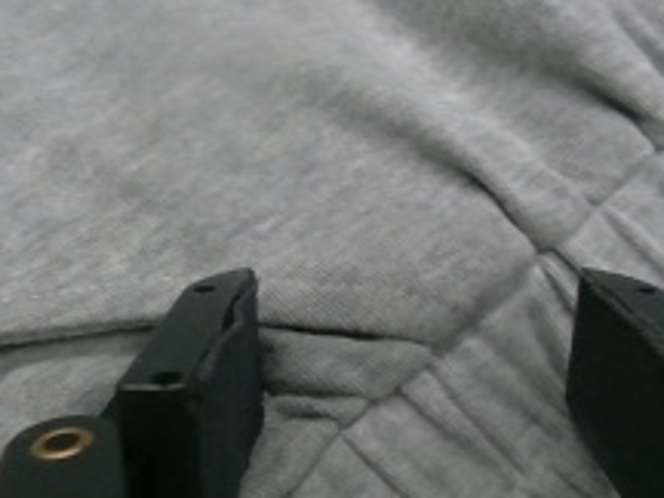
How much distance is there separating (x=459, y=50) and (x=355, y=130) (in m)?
0.041

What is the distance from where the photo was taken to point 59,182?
11.4 cm

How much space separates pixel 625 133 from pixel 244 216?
0.081 meters

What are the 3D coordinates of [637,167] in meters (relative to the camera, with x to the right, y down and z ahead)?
(0.061, -0.016, 0.131)

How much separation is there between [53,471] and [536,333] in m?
0.071

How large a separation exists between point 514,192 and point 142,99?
2.78 inches

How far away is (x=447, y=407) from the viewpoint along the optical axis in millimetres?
95

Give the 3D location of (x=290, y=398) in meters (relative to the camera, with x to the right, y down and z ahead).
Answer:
(-0.006, 0.022, 0.096)

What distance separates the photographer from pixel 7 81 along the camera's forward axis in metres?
0.126

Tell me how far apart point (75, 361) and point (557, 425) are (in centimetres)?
7.1

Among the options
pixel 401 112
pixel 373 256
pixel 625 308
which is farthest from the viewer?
pixel 401 112

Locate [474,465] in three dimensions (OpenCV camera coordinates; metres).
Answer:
(0.020, 0.030, 0.091)

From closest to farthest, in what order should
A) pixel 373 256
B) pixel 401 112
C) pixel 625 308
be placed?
pixel 625 308 → pixel 373 256 → pixel 401 112

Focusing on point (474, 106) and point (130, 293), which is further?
point (474, 106)

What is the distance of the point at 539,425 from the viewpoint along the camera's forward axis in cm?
9.5

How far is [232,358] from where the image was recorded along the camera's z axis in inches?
3.14

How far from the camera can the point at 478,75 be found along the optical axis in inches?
5.76

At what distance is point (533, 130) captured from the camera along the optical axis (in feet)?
0.447

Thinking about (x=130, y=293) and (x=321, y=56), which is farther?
(x=321, y=56)

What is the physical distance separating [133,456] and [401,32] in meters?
0.116

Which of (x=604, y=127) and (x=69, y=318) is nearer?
(x=69, y=318)

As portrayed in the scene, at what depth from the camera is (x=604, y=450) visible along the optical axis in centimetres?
8.4

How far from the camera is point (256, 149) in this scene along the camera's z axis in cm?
12.1
